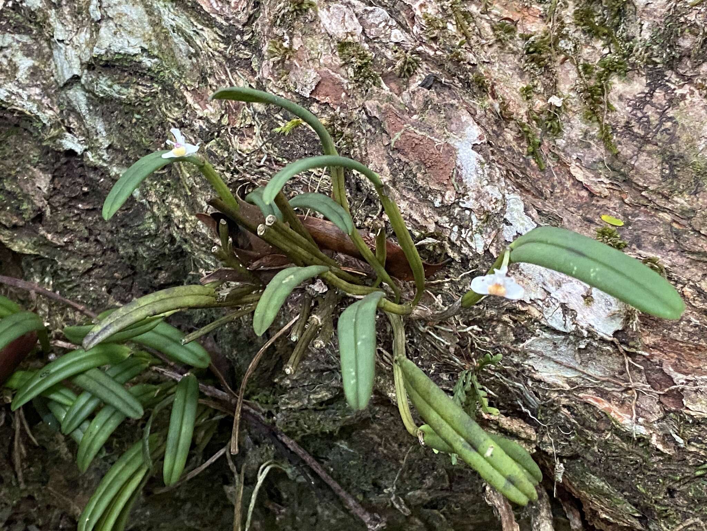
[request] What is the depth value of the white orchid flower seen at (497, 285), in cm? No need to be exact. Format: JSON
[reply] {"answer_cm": 18}
